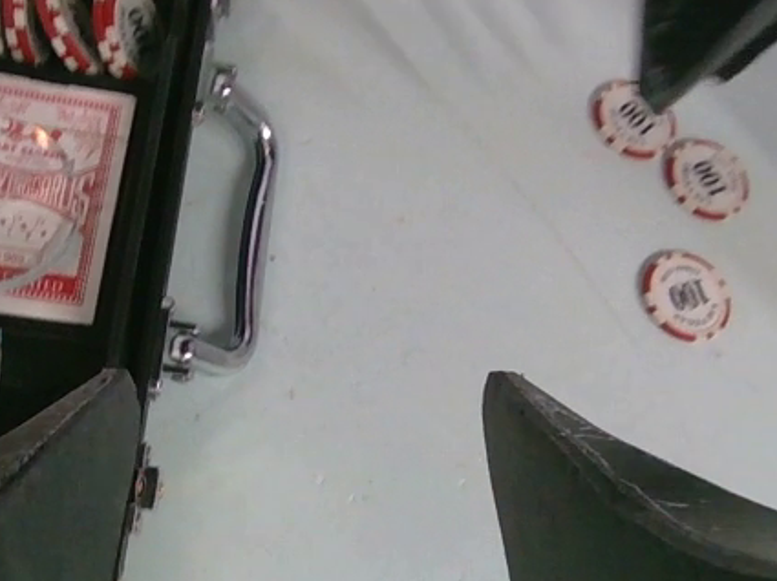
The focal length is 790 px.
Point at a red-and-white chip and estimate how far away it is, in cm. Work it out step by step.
Position in the image: (688, 304)
Edges: (649, 259), (721, 331)
Apparent size = √((721 − 649)² + (331 − 259)²) = 102 px
Actual size ≈ 4.3 cm
Distance = focal length × actual size / apparent size = 790 × 4.3 / 102 = 33.3 cm
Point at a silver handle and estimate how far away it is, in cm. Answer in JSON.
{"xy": [198, 351], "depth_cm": 26.7}
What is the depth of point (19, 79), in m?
0.289
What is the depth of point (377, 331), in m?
0.308
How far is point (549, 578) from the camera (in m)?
0.110
